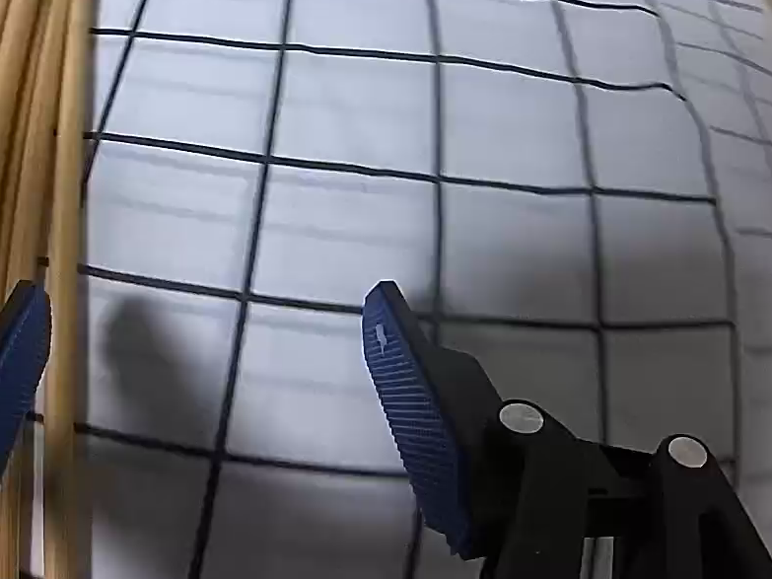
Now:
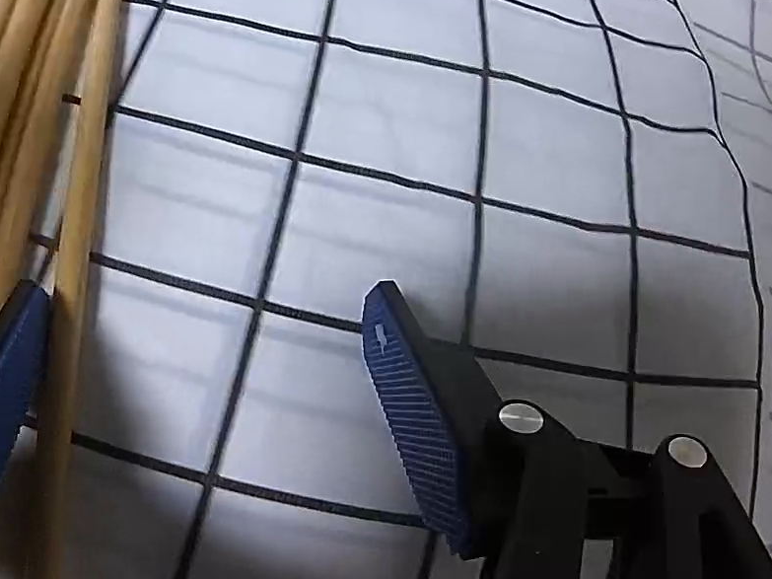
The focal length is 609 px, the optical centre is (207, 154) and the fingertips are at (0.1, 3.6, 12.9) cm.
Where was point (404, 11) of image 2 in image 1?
[358, 8]
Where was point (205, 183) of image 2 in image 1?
[185, 194]
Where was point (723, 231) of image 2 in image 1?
[685, 180]
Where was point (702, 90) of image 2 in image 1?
[655, 45]
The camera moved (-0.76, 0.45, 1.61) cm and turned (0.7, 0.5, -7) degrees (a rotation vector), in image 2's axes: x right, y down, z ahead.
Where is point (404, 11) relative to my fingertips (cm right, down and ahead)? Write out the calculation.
In image 1: (358, 8)
Lens distortion: too large to triangulate
Estimated depth ≈ 17.2 cm
Right of the camera ≈ 5.9 cm
Down from the camera ≈ -4.3 cm
From the fingertips = (right, down, depth) - fingertips = (5.9, -4.3, 17.2) - (0.1, 3.6, 12.9) = (5.8, -7.9, 4.3) cm
Between the fingers? no
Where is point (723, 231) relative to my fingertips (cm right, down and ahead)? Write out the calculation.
In image 1: (685, 180)
Lens distortion: too large to triangulate
Estimated depth ≈ 12.6 cm
Right of the camera ≈ 14.8 cm
Down from the camera ≈ 2.2 cm
From the fingertips = (right, down, depth) - fingertips = (14.8, 2.2, 12.6) - (0.1, 3.6, 12.9) = (14.7, -1.4, -0.3) cm
Between the fingers? no
